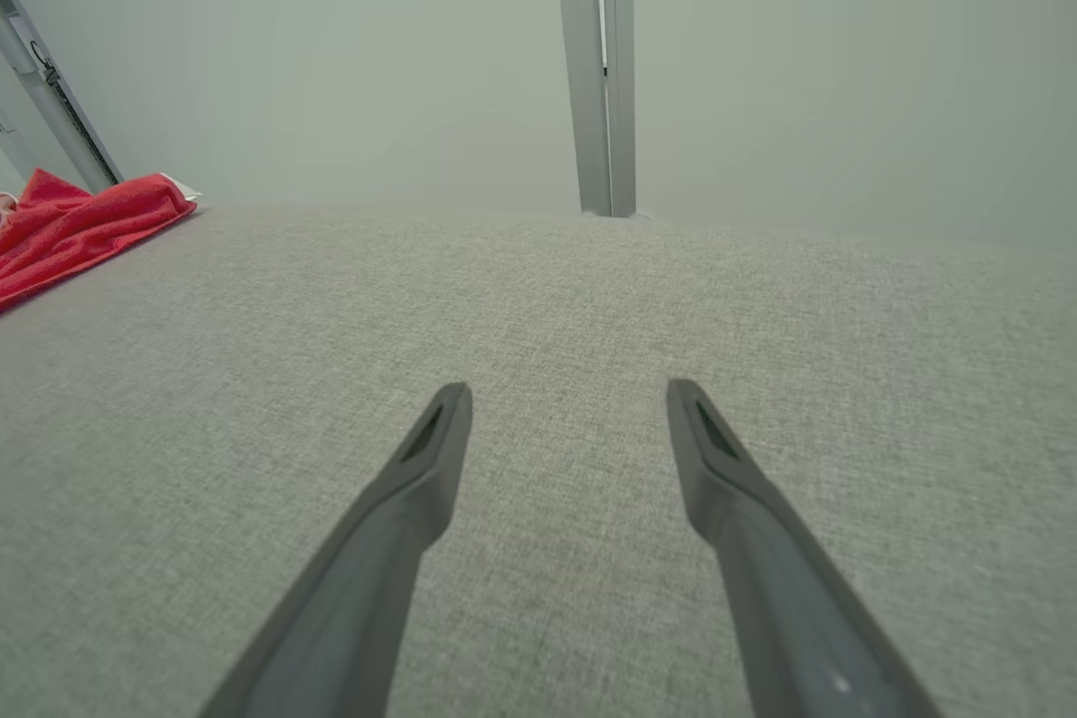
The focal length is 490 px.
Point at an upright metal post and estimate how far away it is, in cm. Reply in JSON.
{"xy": [600, 100], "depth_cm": 53.6}
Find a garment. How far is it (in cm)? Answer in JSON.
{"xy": [42, 225], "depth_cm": 32.4}
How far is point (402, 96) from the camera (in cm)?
62.5
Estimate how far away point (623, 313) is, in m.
0.20
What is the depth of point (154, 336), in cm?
23.2
